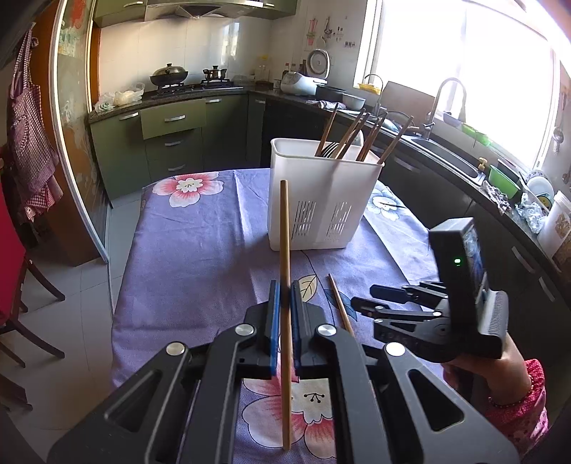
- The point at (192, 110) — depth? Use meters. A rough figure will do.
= 1.28
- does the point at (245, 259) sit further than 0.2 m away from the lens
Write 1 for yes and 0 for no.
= 1
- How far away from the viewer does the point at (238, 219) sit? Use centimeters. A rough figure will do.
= 39
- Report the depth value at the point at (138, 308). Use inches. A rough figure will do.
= 9
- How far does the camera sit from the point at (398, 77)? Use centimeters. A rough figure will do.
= 112
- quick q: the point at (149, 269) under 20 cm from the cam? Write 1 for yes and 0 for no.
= 0
